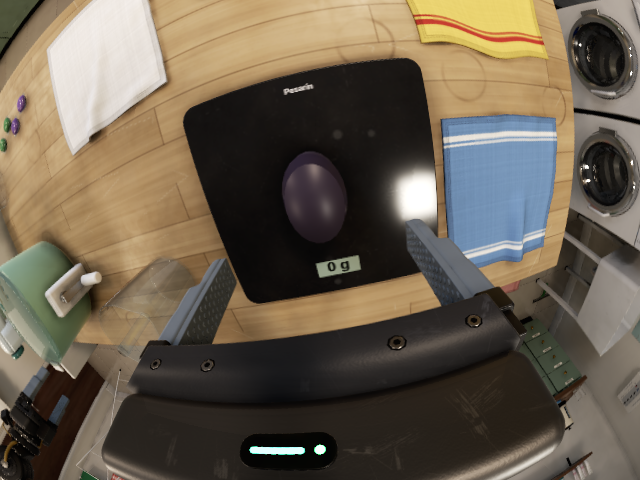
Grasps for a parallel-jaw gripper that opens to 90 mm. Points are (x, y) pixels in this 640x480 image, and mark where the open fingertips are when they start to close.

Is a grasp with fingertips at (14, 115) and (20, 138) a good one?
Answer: Yes

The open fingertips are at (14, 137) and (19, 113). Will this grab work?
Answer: Yes

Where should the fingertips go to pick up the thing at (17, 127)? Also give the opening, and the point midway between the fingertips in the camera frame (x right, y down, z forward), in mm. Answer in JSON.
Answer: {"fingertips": [[17, 114], [17, 139]], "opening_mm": 58, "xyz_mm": [-662, -248, 223]}

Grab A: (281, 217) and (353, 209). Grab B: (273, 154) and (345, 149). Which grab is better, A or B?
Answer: A

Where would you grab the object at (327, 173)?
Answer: [[276, 197], [353, 194]]

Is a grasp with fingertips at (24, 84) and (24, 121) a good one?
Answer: Yes

